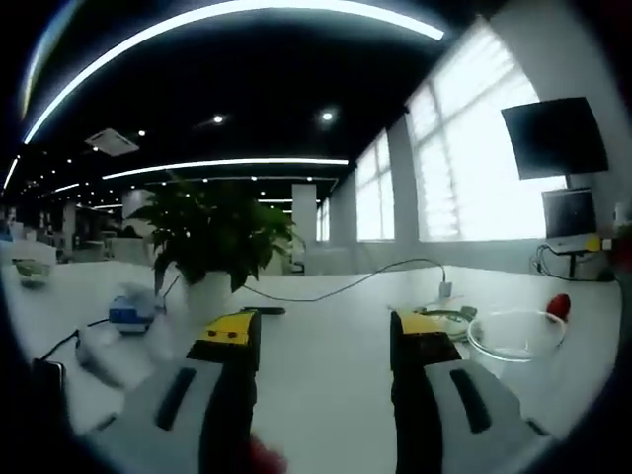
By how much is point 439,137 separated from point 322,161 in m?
2.78

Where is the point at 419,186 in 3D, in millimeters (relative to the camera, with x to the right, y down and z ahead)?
(1137, -490, 2254)

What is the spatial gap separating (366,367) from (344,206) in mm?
5299

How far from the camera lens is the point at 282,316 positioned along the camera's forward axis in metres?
0.48

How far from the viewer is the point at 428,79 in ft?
5.86

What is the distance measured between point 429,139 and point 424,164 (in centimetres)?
30.0

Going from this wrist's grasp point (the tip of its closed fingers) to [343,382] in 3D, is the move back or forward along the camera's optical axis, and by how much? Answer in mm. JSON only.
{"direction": "forward", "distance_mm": 92}

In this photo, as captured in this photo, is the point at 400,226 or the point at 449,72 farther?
the point at 400,226

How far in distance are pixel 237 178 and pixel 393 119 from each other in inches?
151.99

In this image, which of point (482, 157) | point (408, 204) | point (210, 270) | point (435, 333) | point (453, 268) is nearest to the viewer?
point (435, 333)

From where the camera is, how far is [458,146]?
155.4 cm

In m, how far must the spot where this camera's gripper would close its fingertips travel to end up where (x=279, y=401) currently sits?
0.17

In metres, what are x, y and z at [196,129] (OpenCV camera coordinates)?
(-2.212, -1.703, 2.859)

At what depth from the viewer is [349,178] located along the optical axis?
5016mm

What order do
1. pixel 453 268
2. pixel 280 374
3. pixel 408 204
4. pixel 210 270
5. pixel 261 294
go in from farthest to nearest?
1. pixel 408 204
2. pixel 453 268
3. pixel 261 294
4. pixel 210 270
5. pixel 280 374

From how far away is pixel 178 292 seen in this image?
0.57 m

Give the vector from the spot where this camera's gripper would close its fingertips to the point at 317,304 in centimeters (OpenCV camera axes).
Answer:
(-1.4, 17.6, 46.2)

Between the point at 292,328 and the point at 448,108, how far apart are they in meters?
2.29

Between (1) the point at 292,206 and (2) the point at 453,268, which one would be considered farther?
(1) the point at 292,206

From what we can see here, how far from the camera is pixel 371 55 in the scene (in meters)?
1.75

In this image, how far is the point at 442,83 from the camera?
156.1cm

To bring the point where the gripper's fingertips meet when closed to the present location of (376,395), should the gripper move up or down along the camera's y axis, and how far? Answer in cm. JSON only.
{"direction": "down", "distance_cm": 15.0}

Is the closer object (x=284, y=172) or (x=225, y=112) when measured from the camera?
(x=225, y=112)

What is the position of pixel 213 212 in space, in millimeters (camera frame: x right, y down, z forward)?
(-191, -26, 330)

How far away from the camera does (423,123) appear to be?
6.773 ft

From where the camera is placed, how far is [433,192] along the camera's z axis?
200.5 centimetres

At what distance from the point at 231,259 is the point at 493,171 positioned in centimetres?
178.1
